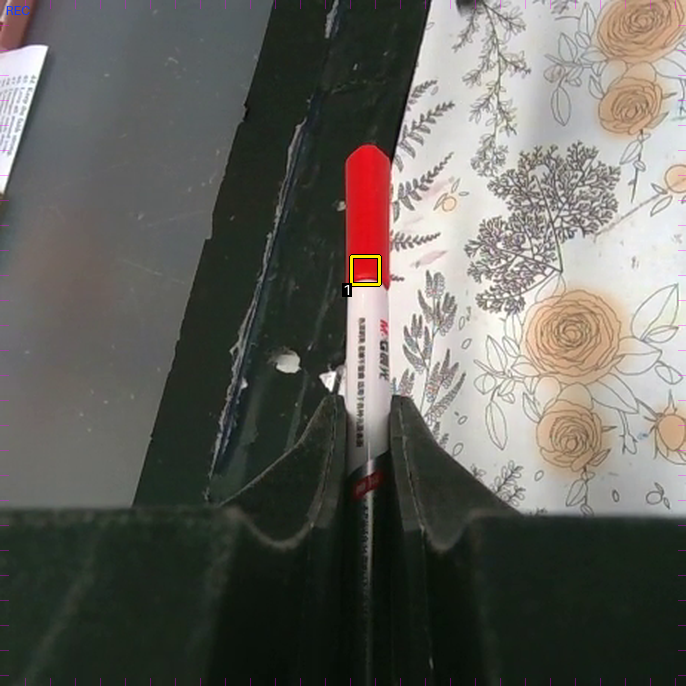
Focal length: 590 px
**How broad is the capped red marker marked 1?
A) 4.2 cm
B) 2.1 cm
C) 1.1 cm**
C

